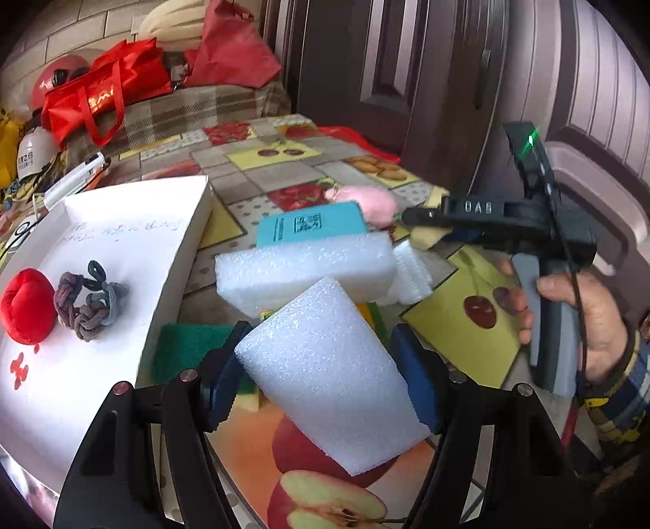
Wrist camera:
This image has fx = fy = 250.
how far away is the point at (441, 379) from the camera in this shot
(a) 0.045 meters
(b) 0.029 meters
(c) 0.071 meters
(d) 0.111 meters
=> (c)
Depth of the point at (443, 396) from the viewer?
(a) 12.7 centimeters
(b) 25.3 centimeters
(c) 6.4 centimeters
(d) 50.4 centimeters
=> (c)
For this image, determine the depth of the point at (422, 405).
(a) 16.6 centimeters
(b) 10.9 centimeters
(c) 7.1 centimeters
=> (c)
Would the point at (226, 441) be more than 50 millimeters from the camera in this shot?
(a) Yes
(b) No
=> (a)
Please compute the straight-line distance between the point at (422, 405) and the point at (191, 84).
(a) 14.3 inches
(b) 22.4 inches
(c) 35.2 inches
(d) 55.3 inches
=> (c)
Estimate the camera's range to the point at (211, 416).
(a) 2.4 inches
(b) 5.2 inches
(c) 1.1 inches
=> (a)
